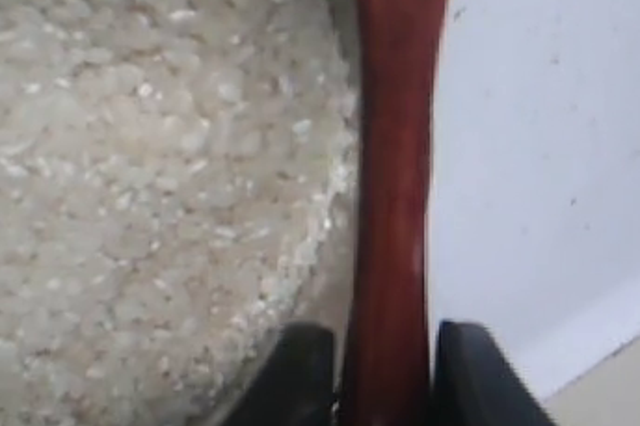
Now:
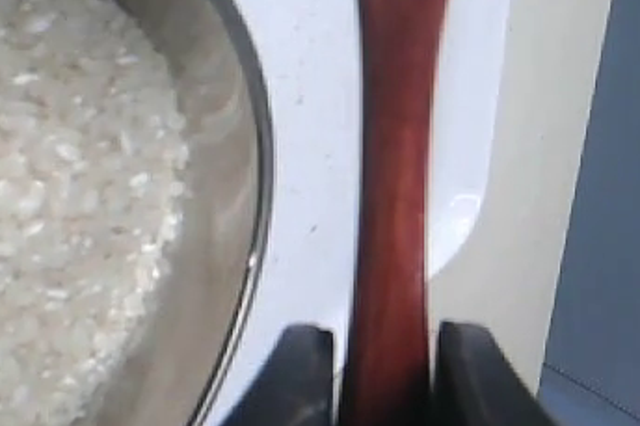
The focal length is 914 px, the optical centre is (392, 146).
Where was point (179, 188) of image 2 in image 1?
[348, 138]
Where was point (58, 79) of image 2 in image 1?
[216, 15]
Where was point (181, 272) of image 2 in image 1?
[352, 227]
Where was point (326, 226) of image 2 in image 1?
[589, 198]
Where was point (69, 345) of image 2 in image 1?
[237, 284]
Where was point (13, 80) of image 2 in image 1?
[171, 16]
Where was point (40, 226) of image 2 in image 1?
[203, 163]
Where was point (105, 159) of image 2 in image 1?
[266, 100]
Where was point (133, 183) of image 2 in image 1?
[296, 128]
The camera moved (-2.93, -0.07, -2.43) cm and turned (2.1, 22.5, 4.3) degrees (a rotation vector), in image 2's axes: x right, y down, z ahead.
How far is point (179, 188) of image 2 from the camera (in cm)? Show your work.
In image 1: (348, 138)
Lens distortion: small
Corrected for the turn = (348, 138) rotated by (-2.1, -22.5, -4.3) degrees = (-38, 191)
Parallax in x = -38 − 179 = -217 px
Pixels from centre = -38 − 392 = -430 px
Depth = (focal length × move right − pixels from centre × move ahead) / parallax = (914 × (-2.93) − (-430) × (-2.43)) / (-217) = (-2678.02 − 1044.9) / (-217) = -3722.92 / (-217) = 17.2 cm
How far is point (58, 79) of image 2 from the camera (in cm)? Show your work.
In image 1: (216, 15)
Lens distortion: small
Corrected for the turn = (216, 15) rotated by (-2.1, -22.5, -4.3) degrees = (-219, 60)
Parallax in x = -219 − 58 = -277 px
Pixels from centre = -219 − 392 = -611 px
Depth = (focal length × move right − pixels from centre × move ahead) / parallax = (914 × (-2.93) − (-611) × (-2.43)) / (-277) = (-2678.02 − 1484.73) / (-277) = -4162.75 / (-277) = 15.0 cm
